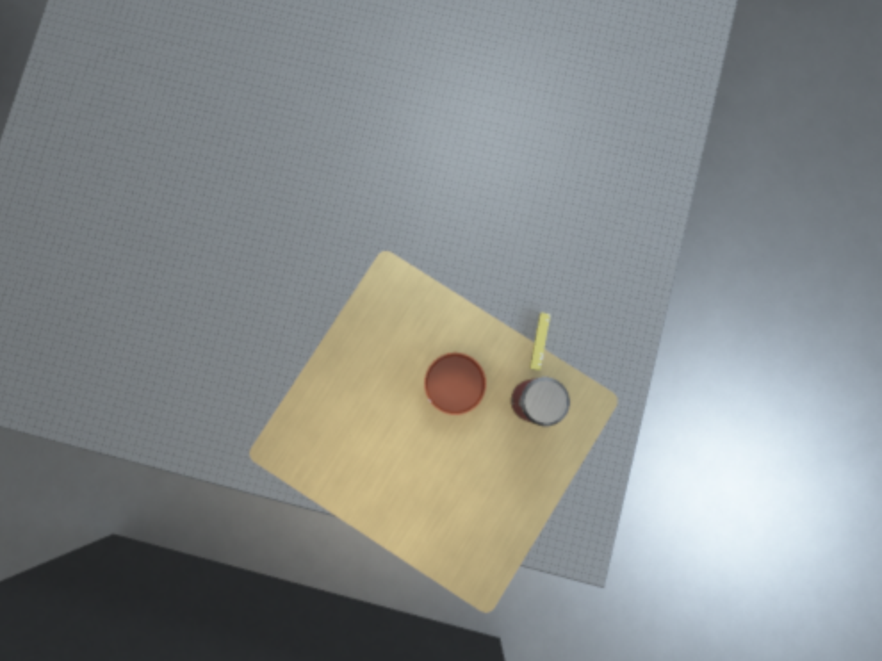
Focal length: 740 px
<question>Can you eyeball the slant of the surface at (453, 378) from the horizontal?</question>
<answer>roughly 0 deg</answer>
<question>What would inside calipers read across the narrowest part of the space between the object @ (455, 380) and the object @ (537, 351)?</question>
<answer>roughly 5.8 centimetres</answer>
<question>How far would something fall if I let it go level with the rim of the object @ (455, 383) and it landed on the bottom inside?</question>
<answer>roughly 3.6 centimetres</answer>
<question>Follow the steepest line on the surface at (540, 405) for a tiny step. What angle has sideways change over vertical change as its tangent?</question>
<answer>roughly 90 deg</answer>
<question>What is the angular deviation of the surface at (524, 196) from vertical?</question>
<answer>roughly 90 deg</answer>
